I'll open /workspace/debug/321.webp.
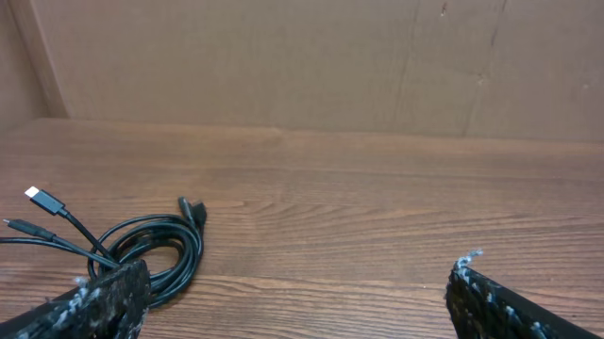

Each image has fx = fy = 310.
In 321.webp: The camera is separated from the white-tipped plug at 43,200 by 268 mm.
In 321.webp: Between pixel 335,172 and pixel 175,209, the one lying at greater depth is pixel 335,172.
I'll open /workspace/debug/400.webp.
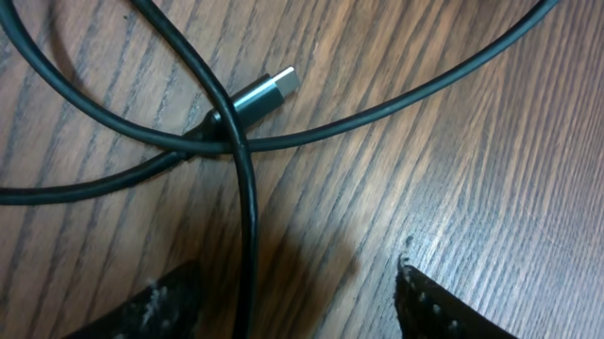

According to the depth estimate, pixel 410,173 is 114 mm from the camera.
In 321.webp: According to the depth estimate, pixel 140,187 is 422 mm from the camera.
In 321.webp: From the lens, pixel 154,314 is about 259 mm away.
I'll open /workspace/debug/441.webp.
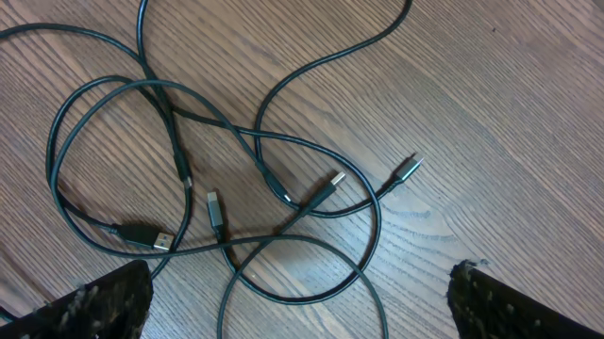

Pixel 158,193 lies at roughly 254 mm from the camera.
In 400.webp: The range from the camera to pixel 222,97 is 89 mm.
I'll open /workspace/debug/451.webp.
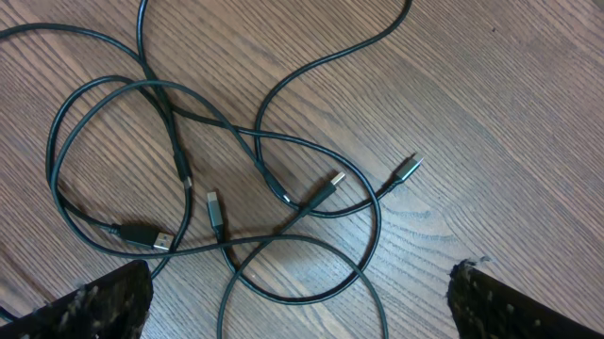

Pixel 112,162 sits 254 mm from the camera.
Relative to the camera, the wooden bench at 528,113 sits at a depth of 282 mm.
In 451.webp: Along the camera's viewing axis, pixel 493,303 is 74 mm out.
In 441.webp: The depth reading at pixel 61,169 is 251 mm.
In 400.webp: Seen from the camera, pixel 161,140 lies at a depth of 91 mm.
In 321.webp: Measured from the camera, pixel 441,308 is 273 mm away.
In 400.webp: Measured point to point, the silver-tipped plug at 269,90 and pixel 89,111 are 53 mm apart.
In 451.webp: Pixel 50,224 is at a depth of 248 mm.
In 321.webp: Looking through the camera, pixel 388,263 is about 315 mm away.
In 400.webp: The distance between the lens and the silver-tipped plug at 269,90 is 93 mm.
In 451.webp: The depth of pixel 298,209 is 257 mm.
